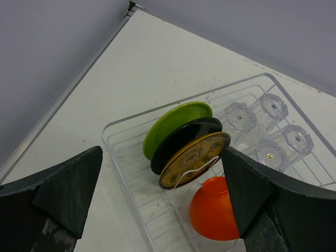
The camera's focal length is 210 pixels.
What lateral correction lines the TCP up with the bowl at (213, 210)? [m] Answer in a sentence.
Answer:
That's 0.069 m to the right.
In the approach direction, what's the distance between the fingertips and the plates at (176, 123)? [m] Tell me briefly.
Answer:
0.142 m.
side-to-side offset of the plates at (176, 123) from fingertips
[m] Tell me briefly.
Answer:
Best guess: 0.017 m to the right.
